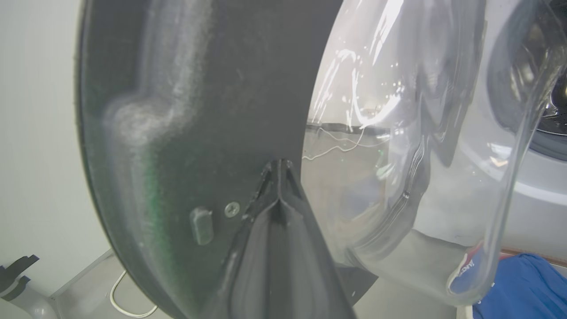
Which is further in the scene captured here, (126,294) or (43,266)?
(126,294)

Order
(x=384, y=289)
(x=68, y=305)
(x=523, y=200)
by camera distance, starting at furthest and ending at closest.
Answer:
1. (x=68, y=305)
2. (x=384, y=289)
3. (x=523, y=200)

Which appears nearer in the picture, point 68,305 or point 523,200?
point 523,200

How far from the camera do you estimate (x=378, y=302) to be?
0.509m

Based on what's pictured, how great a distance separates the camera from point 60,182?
0.539 m

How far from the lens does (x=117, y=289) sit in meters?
0.665

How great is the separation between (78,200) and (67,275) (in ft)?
0.791

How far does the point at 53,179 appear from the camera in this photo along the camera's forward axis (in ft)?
1.718

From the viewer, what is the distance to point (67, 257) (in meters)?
0.595

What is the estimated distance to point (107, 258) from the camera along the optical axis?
0.758m

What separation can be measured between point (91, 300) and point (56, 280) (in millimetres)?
120

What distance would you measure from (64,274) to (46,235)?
15.5 centimetres

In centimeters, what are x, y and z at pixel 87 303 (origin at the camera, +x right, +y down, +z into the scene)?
(-59.7, 46.2, 62.5)

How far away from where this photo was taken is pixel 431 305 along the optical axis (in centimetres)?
47.7

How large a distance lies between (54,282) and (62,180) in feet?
1.019

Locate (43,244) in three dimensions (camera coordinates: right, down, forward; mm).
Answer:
(-628, 241, 534)

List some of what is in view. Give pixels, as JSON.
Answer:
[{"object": "door", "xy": [199, 89]}]

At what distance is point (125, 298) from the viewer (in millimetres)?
641
